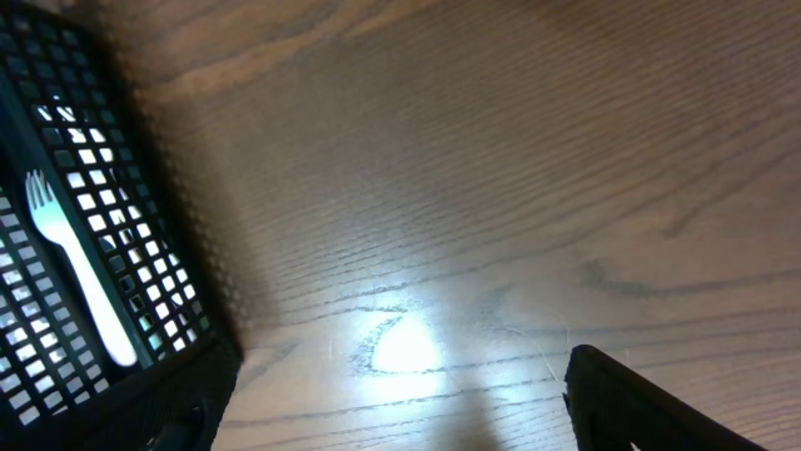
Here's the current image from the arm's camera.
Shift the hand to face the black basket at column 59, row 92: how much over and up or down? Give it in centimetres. left: 18, then up: 5
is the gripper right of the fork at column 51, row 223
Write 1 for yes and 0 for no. 1
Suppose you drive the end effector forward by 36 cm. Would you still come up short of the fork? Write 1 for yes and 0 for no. 0
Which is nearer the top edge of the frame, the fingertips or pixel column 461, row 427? the fingertips
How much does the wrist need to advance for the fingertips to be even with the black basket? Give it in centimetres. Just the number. 16
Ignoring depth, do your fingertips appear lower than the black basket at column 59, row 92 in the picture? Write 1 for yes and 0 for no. 1
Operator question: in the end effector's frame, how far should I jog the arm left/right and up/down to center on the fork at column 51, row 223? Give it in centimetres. left: 24, then down: 5
